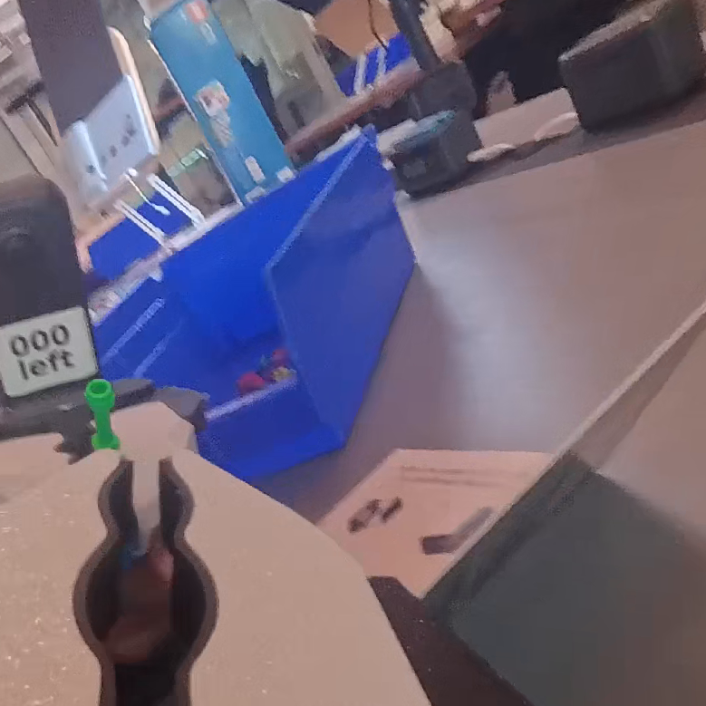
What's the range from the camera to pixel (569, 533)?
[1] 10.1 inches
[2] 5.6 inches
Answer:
1
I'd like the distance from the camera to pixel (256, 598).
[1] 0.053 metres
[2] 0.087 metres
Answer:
2
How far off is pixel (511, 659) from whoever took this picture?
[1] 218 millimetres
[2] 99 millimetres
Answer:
1
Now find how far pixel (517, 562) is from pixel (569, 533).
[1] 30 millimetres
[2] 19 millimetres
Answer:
2
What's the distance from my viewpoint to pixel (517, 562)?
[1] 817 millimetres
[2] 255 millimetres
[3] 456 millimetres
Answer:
2
